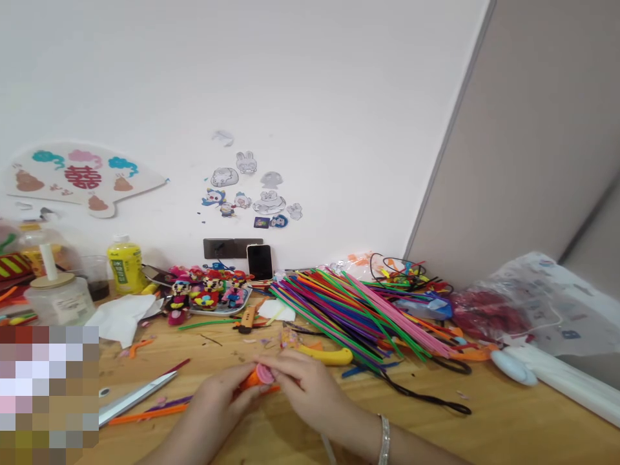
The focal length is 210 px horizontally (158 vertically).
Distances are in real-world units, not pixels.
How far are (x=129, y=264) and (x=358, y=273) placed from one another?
2.046 ft

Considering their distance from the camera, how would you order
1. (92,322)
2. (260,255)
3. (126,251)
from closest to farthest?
(92,322), (126,251), (260,255)

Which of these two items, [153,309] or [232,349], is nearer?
[232,349]

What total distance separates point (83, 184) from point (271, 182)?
442 millimetres

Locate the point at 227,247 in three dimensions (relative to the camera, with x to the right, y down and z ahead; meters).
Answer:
(-0.251, 0.059, 0.595)

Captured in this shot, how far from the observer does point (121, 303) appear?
1.382 feet

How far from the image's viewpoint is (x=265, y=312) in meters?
0.464

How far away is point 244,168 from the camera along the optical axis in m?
0.524

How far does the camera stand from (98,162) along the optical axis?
16.81 inches

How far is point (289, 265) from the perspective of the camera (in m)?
1.349

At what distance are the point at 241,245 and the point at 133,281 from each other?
0.291m

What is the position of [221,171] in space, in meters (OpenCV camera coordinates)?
(-0.232, -0.210, 0.509)

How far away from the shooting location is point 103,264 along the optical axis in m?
0.460

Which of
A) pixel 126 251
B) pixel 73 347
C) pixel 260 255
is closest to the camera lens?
pixel 73 347

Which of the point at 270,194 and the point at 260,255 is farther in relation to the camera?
the point at 260,255

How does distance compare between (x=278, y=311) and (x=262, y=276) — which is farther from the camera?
(x=262, y=276)

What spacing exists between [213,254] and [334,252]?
41.15 inches

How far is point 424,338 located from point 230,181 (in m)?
0.612

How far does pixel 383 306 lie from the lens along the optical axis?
482 mm

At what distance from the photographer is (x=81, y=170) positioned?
1.381 ft

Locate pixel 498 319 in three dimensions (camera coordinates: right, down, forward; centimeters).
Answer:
(37.2, 23.1, 45.4)

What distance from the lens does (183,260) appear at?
580mm

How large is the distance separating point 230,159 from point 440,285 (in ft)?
2.355
